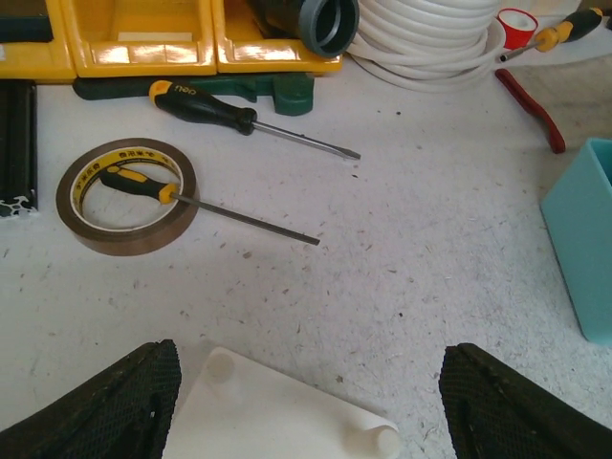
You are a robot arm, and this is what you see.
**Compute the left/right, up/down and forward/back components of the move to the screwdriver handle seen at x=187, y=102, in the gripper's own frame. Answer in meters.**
Left 0.111 meters, up 0.035 meters, forward 0.266 meters.

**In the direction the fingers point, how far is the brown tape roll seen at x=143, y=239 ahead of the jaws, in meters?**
0.158 meters.

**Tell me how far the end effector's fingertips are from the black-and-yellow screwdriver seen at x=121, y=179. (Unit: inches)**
10.0 inches.

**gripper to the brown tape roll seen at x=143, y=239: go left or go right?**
Left.

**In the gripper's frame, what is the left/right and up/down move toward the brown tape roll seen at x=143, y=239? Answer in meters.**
Left 0.119 meters, down 0.043 meters.

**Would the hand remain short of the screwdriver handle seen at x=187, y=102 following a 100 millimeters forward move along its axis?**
Yes.

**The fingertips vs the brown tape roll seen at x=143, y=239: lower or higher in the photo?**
Lower.

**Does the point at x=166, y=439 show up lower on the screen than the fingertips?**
Yes.

